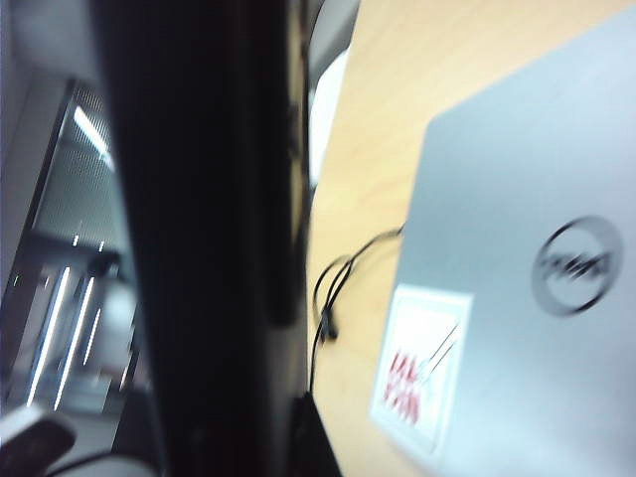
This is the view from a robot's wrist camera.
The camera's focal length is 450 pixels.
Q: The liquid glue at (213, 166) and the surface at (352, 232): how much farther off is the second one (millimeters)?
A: I can't find the liquid glue in this picture.
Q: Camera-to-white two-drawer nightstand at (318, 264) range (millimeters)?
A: This photo doesn't show any white two-drawer nightstand.
Q: Locate the laptop lid with one point.
A: (527, 199)
Q: So how far away from us is the surface at (38, 154) in this picture (millimeters)?
A: 4299 mm
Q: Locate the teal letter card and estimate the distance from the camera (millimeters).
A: I can't see the teal letter card here.
